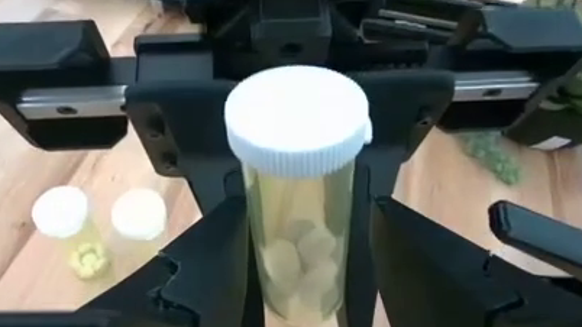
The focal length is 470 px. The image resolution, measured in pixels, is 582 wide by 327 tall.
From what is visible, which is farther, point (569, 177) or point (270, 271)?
point (569, 177)

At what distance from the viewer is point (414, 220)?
0.09 m

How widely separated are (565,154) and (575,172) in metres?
0.02

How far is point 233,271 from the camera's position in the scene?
0.08m

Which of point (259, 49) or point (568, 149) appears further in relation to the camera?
point (568, 149)

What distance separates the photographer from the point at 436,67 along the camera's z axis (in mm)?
145

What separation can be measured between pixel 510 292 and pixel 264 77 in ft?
0.18

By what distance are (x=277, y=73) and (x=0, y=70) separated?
0.08m

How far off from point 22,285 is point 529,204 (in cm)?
32.1

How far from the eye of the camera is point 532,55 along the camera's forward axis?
0.444ft

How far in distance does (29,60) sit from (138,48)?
0.03 meters

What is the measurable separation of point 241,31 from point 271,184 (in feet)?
0.21

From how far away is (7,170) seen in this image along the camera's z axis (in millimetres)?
316

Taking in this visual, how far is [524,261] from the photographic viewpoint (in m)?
0.29

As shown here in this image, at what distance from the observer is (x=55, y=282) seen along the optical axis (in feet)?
0.88

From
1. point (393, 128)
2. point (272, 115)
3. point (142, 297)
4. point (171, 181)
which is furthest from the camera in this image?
point (171, 181)

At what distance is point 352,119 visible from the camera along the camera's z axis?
84mm

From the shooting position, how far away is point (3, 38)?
0.12 m

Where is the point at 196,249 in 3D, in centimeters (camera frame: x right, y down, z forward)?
(-1.5, 1.4, 7.6)

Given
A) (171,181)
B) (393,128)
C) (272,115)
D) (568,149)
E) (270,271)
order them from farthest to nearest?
(568,149) > (171,181) > (393,128) > (270,271) > (272,115)

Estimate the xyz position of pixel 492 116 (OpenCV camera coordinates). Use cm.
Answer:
(7.7, -1.8, 18.0)

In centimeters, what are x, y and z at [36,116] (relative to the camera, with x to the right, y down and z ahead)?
(-7.9, -1.5, 14.1)

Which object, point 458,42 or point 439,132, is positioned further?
point 439,132
